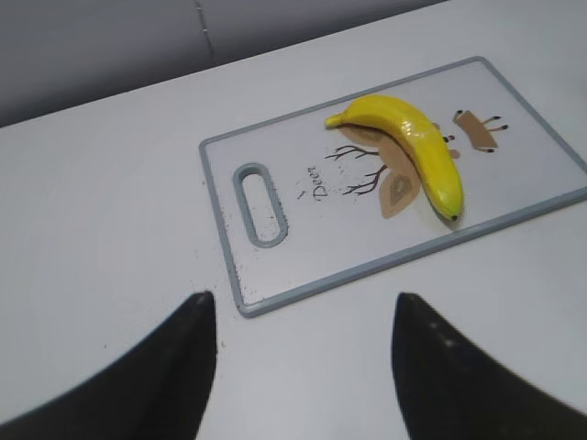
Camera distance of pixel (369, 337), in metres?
0.376 metres
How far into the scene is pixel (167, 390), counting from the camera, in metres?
0.081 metres
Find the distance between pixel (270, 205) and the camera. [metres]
0.468 metres
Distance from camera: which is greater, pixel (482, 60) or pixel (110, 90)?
pixel (110, 90)
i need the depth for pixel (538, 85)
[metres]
0.508 metres
